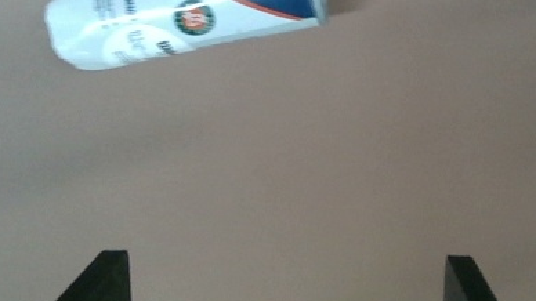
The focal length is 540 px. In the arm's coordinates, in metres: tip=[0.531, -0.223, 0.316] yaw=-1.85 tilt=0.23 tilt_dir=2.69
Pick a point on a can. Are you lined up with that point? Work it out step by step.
Can: pixel (184, 4)
Going straight down, the gripper lands at: (323, 40)
Gap right in the picture ~ -0.099 m
Gap up in the picture ~ 0.045 m
Picture right, in the arm's axes = (cos(yaw), sin(yaw)) = (cos(-1.85), sin(-1.85)) = (-0.276, -0.961)
Picture up, in the arm's axes = (-sin(yaw), cos(yaw)) = (0.961, -0.276)
Move = gap right * picture right + gap up * picture up = -0.099 * (-0.276, -0.961) + 0.045 * (0.961, -0.276) = (0.071, 0.083) m
New position = tip + move = (0.531, -0.223) + (0.071, 0.083) = (0.602, -0.140) m
Length of the move = sqrt(0.071**2 + 0.083**2) = 0.109 m
Lined up (within 0.02 m)? 0.109 >= 0.02, so no
